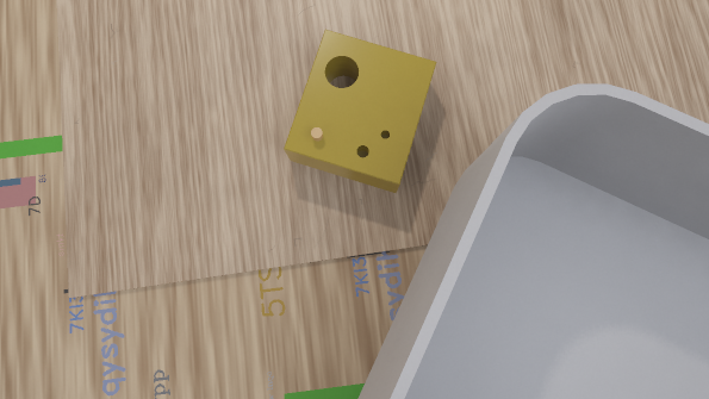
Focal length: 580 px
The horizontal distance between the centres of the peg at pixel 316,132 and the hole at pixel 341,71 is 0.04 m.
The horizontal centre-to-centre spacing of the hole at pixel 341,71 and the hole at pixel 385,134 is 0.04 m.
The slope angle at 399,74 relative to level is 0°.
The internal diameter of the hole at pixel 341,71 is 0.02 m.
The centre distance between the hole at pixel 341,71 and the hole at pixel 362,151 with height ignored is 0.04 m.
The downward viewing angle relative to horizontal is 83°.
